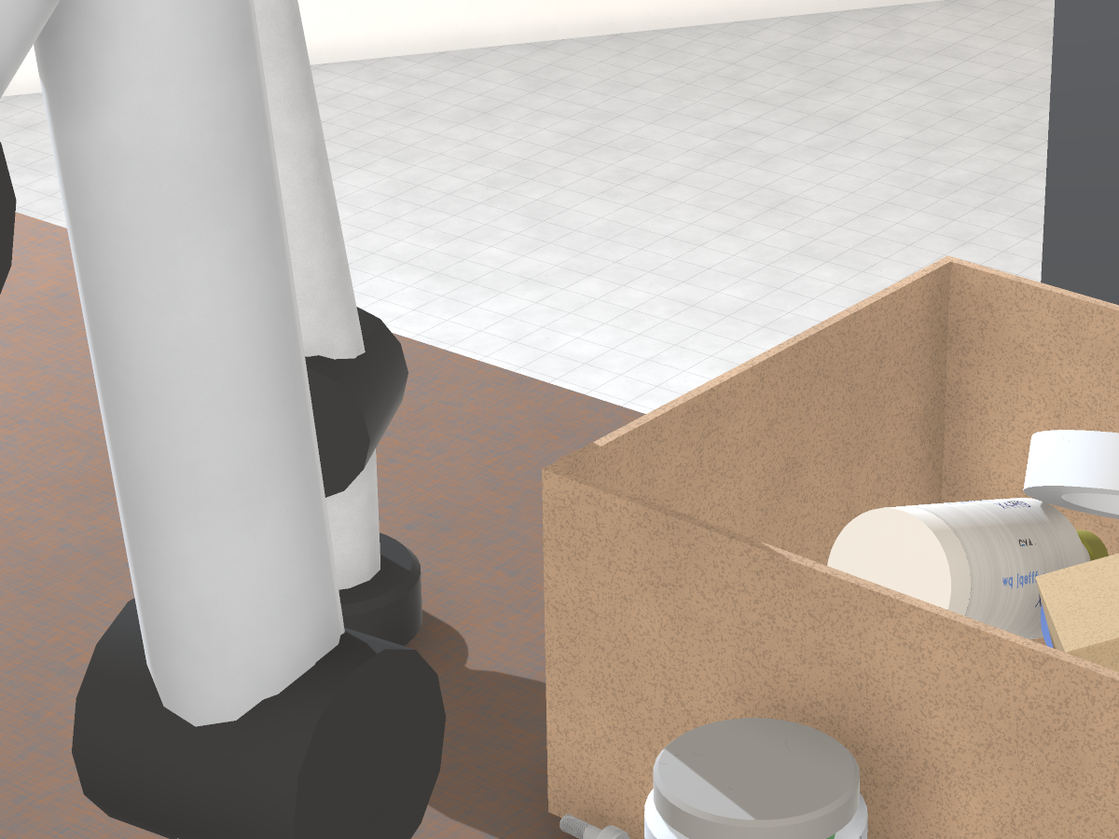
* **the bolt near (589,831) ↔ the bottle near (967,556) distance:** 0.21 meters
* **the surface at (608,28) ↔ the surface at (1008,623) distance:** 3.06 meters
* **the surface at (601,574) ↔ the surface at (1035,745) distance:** 0.22 meters
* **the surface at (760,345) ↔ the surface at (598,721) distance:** 2.10 meters
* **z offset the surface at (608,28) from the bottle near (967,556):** 3.03 meters
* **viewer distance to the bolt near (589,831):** 1.48 meters
